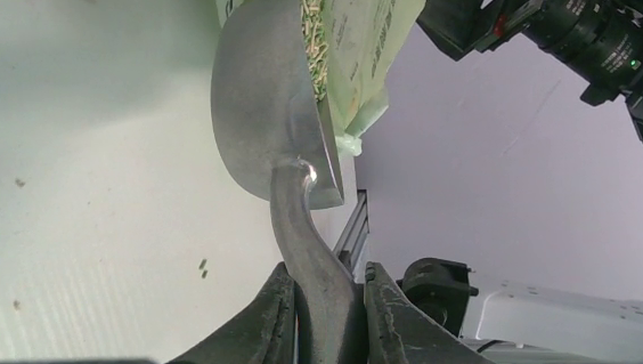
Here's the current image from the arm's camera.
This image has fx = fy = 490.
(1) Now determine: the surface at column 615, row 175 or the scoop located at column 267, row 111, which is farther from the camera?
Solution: The surface at column 615, row 175.
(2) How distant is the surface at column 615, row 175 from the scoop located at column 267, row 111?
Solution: About 28.9 inches.
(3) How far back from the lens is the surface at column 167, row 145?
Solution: About 9.7 inches.
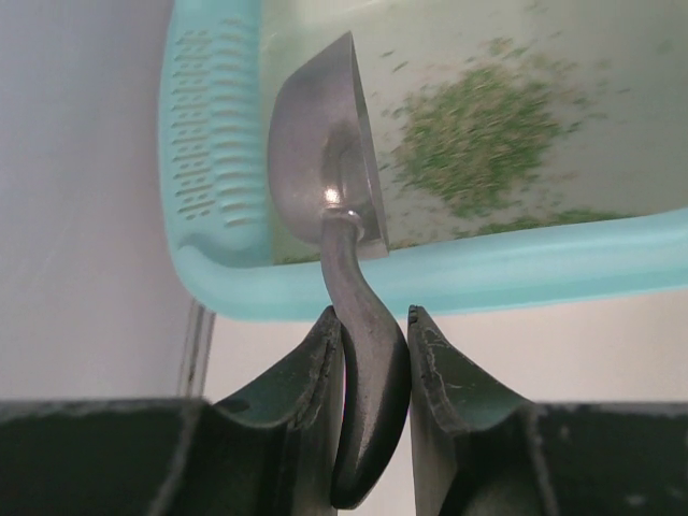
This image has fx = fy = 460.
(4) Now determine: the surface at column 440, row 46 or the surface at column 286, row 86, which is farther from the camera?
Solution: The surface at column 440, row 46.
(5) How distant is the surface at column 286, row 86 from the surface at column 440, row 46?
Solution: About 12.4 inches.
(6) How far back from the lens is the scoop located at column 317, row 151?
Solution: About 6.4 inches.
